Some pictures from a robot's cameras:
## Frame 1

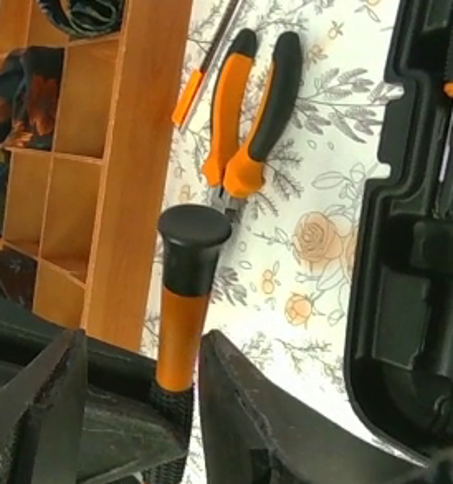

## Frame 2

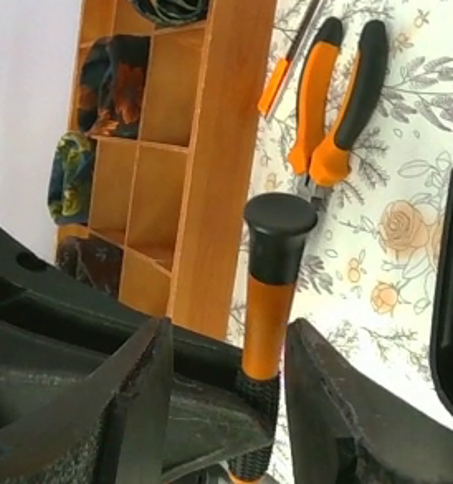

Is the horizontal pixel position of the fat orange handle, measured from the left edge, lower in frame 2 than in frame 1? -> no
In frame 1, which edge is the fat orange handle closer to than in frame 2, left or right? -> left
